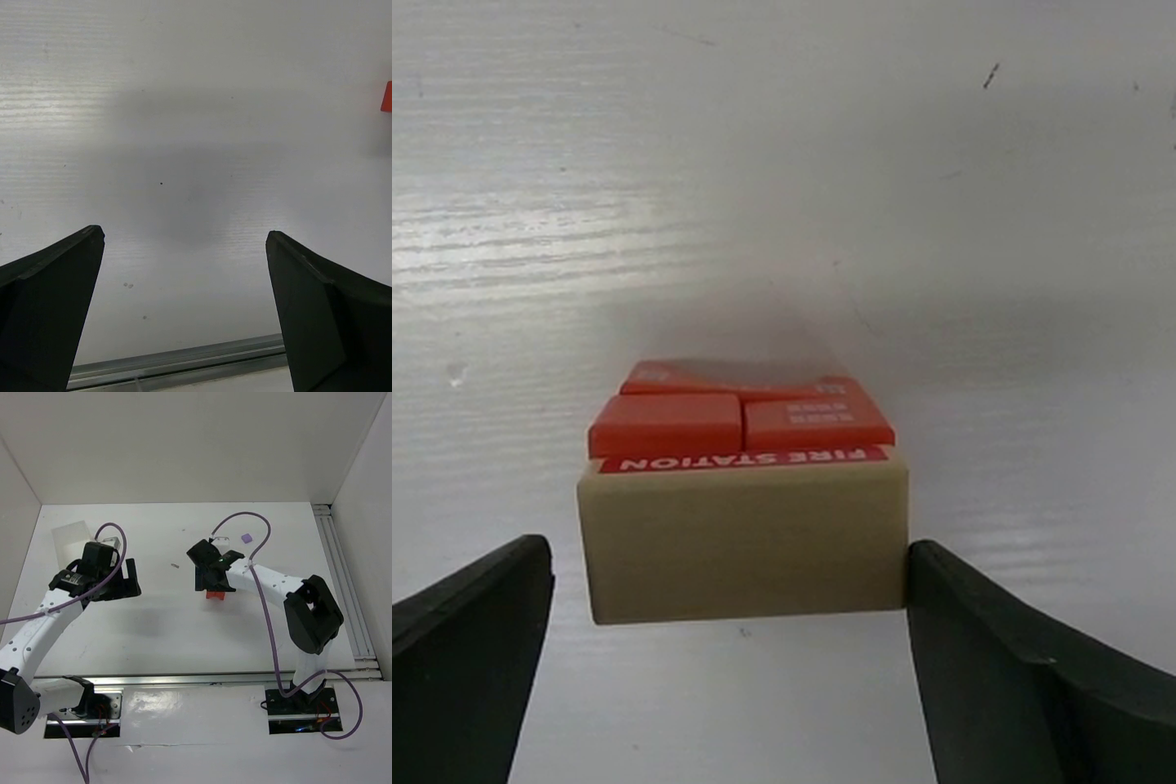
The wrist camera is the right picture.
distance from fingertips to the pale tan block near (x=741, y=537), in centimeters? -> 1.3 centimeters.
